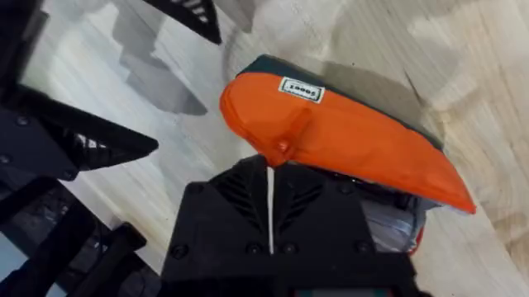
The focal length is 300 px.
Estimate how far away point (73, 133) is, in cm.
20.7
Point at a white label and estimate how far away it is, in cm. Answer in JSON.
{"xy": [306, 91], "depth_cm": 25.2}
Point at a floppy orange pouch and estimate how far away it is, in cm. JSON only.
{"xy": [306, 124], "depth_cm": 23.1}
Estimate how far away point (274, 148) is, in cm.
21.8
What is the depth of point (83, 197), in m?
0.432
